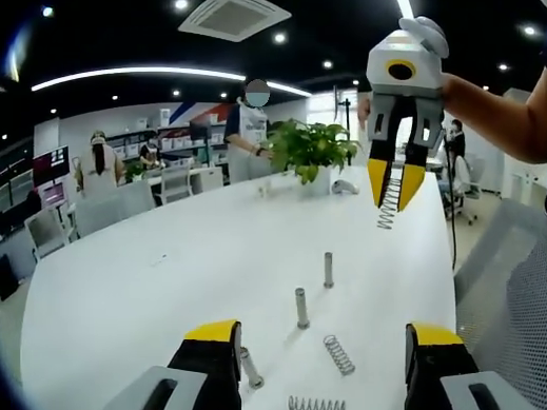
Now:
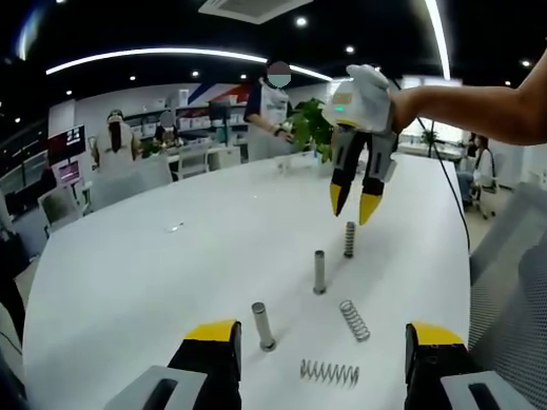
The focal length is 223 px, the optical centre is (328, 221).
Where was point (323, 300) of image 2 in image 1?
[307, 335]
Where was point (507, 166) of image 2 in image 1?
[488, 169]
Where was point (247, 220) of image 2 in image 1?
[228, 251]
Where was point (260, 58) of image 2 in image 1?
[239, 76]
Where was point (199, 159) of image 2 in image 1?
[182, 181]
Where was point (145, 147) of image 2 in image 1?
[128, 168]
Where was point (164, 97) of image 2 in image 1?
[146, 117]
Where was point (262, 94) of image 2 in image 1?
[241, 114]
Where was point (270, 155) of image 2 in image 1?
[251, 176]
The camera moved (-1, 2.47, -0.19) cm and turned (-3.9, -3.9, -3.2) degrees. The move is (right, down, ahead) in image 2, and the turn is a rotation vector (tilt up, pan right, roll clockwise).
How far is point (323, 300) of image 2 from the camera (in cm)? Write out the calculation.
Same point in image 1: (307, 335)
Lens distortion: too large to triangulate
Depth by eye ≈ 25.8 cm
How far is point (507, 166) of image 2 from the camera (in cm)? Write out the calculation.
Same point in image 1: (488, 169)
Lens distortion: too large to triangulate
Depth by eye ≈ 355.3 cm
